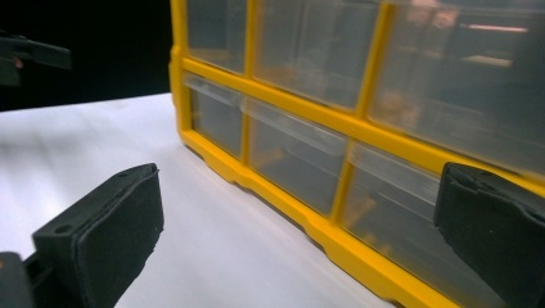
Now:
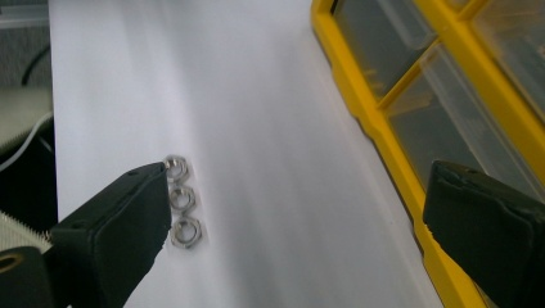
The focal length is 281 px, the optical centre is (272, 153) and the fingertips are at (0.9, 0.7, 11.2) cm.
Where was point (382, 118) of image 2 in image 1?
[249, 170]
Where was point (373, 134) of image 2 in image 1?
[246, 182]
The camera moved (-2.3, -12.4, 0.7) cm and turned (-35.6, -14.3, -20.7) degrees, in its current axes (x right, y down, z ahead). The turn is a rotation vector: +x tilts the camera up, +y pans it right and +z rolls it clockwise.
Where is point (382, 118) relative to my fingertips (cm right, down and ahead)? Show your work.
Match in image 1: (249, 170)
Lens distortion: small
Without the rotation = (249, 170) rotated by (35.6, 14.3, 20.7) degrees = (354, -18)
Shift in y = -18 - 118 = -136 px
Pixels from centre = -18 - 153 = -171 px
Depth = (focal length * move down - pixels from centre * move ahead) / shift = (281 * (-12.4) - (-171) * 0.7) / (-136) = (-3484.4 - (-119.7)) / (-136) = -3364.7 / (-136) = 24.7 cm
Right of the camera = (x - centre x) * depth / focal length = (382 - 272) * 24.7 / 281 = 9.7 cm
Down from the camera = (y - centre y) * depth / focal length = (118 - 153) * 24.7 / 281 = -3.1 cm
Offset = (right, down, depth) - fingertips = (9.7, -3.1, 24.7) - (0.9, 0.7, 11.2) = (8.8, -3.8, 13.5) cm
Between the fingers? no
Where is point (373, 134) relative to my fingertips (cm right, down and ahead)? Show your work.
Match in image 1: (246, 182)
Lens distortion: small
Without the rotation = (246, 182) rotated by (35.6, 14.3, 20.7) degrees = (345, -4)
Shift in y = -4 - 134 = -138 px
Pixels from centre = -4 - 153 = -157 px
Depth = (focal length * move down - pixels from centre * move ahead) / shift = (281 * (-12.4) - (-157) * 0.7) / (-138) = (-3484.4 - (-109.9)) / (-138) = -3374.5 / (-138) = 24.5 cm
Right of the camera = (x - centre x) * depth / focal length = (373 - 272) * 24.5 / 281 = 8.8 cm
Down from the camera = (y - centre y) * depth / focal length = (134 - 153) * 24.5 / 281 = -1.7 cm
Offset = (right, down, depth) - fingertips = (8.8, -1.7, 24.5) - (0.9, 0.7, 11.2) = (7.9, -2.4, 13.3) cm
Between the fingers? no
